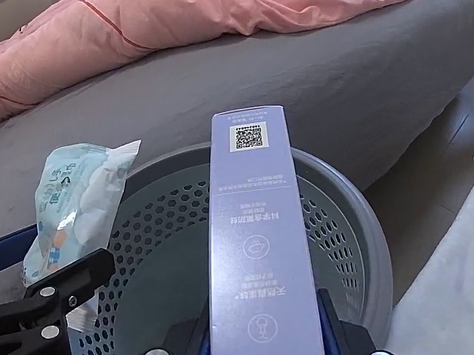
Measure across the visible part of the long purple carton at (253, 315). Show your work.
Actual size ~ 3.1 cm
Endpoints: (210, 320), (317, 309)
Size in the image = sqrt((317 - 210)**2 + (320 - 309)**2) = 108 px
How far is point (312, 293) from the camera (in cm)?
9.3
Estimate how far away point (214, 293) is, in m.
0.095
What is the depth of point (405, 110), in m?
0.532
